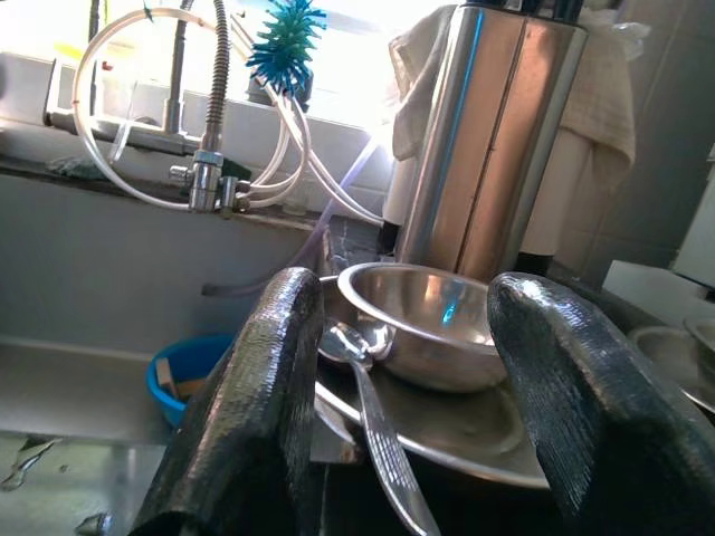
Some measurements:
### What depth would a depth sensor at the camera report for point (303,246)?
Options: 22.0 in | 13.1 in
22.0 in

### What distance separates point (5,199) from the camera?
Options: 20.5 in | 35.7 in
20.5 in

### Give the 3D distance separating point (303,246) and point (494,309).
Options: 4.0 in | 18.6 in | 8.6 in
18.6 in

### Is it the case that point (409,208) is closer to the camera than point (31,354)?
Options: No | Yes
Yes

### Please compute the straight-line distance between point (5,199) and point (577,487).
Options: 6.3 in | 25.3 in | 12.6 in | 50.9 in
25.3 in

